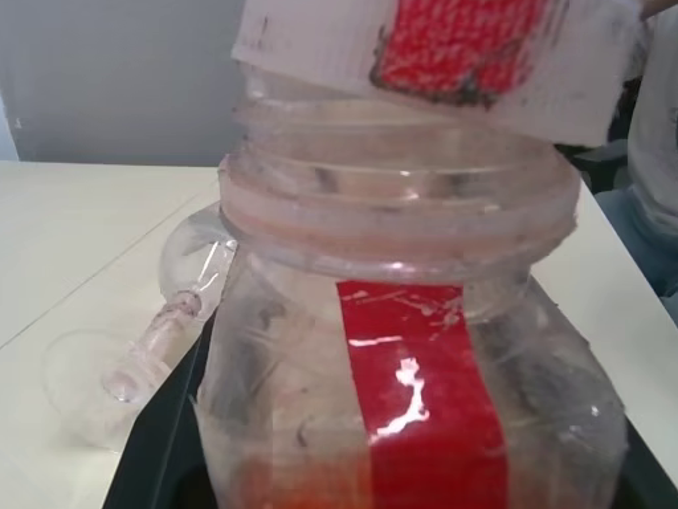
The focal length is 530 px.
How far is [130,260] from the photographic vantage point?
416mm

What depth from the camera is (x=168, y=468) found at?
0.060 meters

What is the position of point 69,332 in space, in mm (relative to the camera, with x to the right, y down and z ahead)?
(-171, 49, 322)

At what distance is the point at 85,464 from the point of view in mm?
226

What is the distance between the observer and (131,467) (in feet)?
0.203

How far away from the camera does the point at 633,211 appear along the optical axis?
0.992 metres

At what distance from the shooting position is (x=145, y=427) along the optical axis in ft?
0.217

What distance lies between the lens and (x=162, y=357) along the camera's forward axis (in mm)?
255

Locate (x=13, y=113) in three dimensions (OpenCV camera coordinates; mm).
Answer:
(-499, -217, 777)

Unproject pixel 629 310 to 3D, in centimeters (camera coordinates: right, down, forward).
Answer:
(18.1, 3.5, 33.3)

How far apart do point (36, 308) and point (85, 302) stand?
0.033 m

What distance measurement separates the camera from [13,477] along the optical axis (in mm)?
221

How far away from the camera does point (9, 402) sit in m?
0.264
